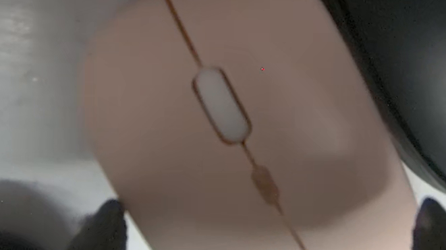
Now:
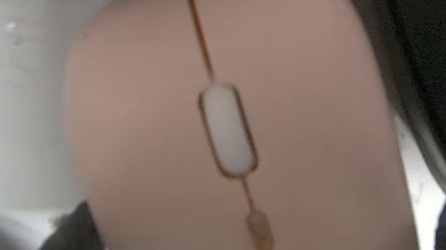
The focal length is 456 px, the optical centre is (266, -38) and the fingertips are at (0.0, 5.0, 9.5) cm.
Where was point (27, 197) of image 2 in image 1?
[75, 167]
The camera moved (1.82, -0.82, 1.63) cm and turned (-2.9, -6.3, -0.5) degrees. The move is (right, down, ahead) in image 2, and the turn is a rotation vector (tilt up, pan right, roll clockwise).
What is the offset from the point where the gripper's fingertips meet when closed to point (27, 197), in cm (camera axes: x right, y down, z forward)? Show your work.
In image 1: (75, 167)
Lens distortion: small
Corrected for the turn = (75, 167) rotated by (2.9, 6.3, 0.5) degrees = (133, 131)
Disparity in x = 133 − 27 = 106 px
Pixels from centre = 133 − 266 = -133 px
Depth = (focal length × move right − pixels from centre × move ahead) ÷ disparity = (456 × 1.82 − (-133) × 1.63) ÷ 106 = (829.92 − (-216.79)) ÷ 106 = 1046.71 ÷ 106 = 9.9 cm
Right of the camera ≈ -5.2 cm
Down from the camera ≈ 4.8 cm
Offset = (right, down, depth) − fingertips = (-5.2, 4.8, 9.9) − (0.0, 5.0, 9.5) = (-5.2, -0.2, 0.4) cm
Would the fingertips close on that exact spot? no
